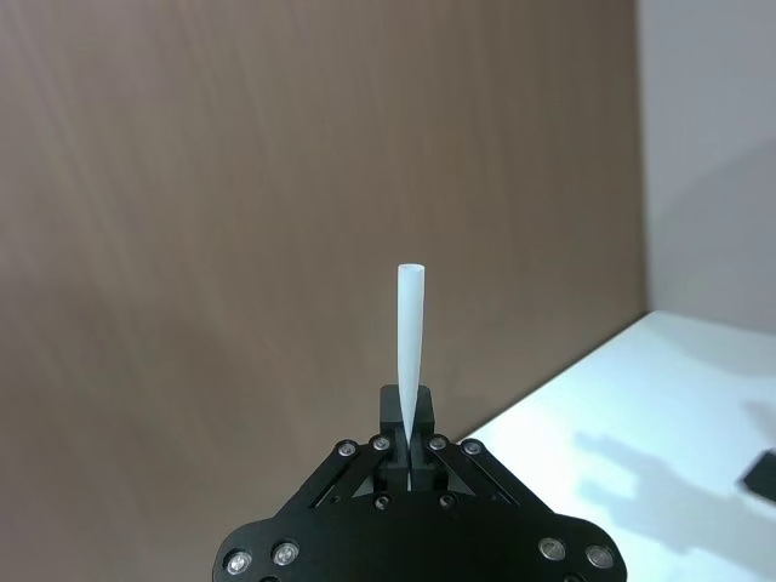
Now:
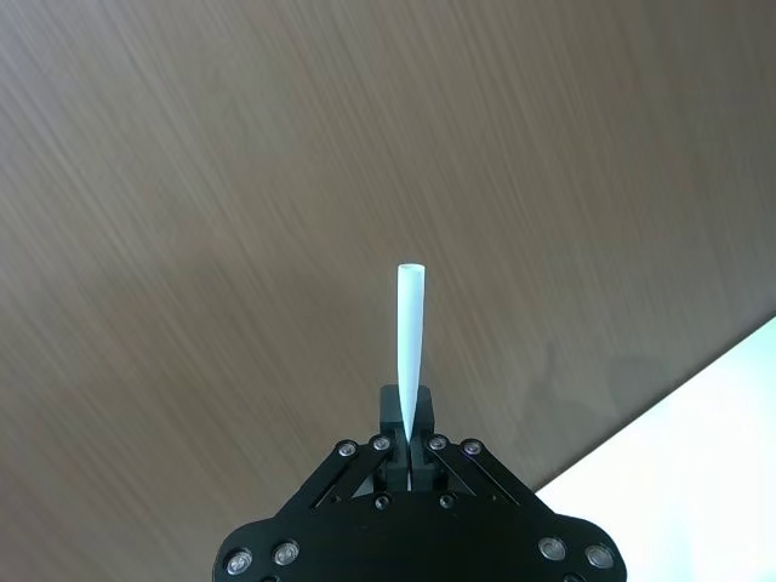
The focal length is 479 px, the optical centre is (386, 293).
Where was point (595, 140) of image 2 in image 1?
[411, 227]
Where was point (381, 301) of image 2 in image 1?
[202, 340]
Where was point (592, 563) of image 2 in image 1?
on the gripper
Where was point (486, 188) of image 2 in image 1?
[316, 251]
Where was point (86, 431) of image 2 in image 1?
out of view
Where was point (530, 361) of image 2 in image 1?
[333, 408]
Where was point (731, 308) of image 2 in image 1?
[496, 376]
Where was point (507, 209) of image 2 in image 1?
[331, 272]
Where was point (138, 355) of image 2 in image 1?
out of view
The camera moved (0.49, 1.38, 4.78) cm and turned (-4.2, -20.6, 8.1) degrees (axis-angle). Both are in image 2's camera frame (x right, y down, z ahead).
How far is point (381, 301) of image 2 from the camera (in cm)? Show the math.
In image 1: (202, 340)
Lens distortion: small
Without the rotation = (202, 340) rotated by (4.2, 20.6, -8.1) degrees = (388, 315)
Shift in y = 315 − 301 = 14 px
Pixels from centre = 315 − 293 = 22 px
Depth = (focal length × move down − pixels from centre × move ahead) / shift = (479 × 1.38 − 22 × 4.78) / 14 = (661.02 − 105.16) / 14 = 555.86 / 14 = 39.7 cm
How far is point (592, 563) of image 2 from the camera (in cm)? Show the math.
In image 1: it moves with the camera, so can't triangulate
Estimated depth ≈ 11.4 cm
